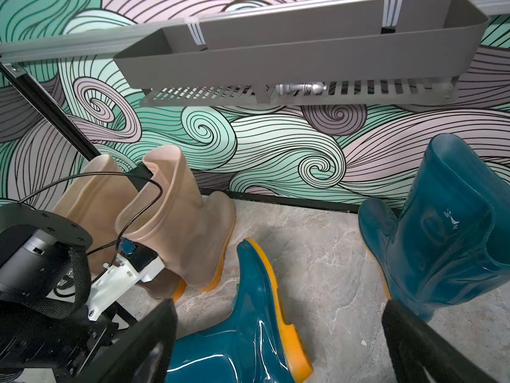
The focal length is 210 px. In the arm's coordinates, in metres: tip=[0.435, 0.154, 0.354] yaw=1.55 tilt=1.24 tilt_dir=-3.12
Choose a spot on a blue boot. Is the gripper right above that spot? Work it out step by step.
Blue boot: pixel (469, 236)
Going straight down, the gripper lands: below the picture
Gap right in the picture ~ 0.174 m
Gap up in the picture ~ 0.086 m
Picture right, in the arm's axes = (cos(yaw), sin(yaw)) = (cos(1.55), sin(1.55)) = (0.021, 1.000)
Picture up, in the arm's axes = (-sin(yaw), cos(yaw)) = (-1.000, 0.021)
Move = gap right * picture right + gap up * picture up = 0.174 * (0.021, 1.000) + 0.086 * (-1.000, 0.021) = (-0.082, 0.176) m
Goal = tip + move = (0.435, 0.154) + (-0.082, 0.176) = (0.353, 0.330) m
Length of the move = sqrt((-0.082)**2 + 0.176**2) = 0.194 m
Lined up (within 0.02 m)? 0.194 >= 0.02, so no
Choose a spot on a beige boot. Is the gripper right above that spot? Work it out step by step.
Beige boot: pixel (184, 228)
Going straight down, the gripper lands: below the picture
Gap right in the picture ~ -0.173 m
Gap up in the picture ~ 0.169 m
Picture right, in the arm's axes = (cos(yaw), sin(yaw)) = (cos(1.55), sin(1.55)) = (0.021, 1.000)
Picture up, in the arm's axes = (-sin(yaw), cos(yaw)) = (-1.000, 0.021)
Move = gap right * picture right + gap up * picture up = -0.173 * (0.021, 1.000) + 0.169 * (-1.000, 0.021) = (-0.173, -0.169) m
Goal = tip + move = (0.435, 0.154) + (-0.173, -0.169) = (0.262, -0.015) m
Length of the move = sqrt((-0.173)**2 + (-0.169)**2) = 0.242 m
Lined up (within 0.02 m)? 0.242 >= 0.02, so no
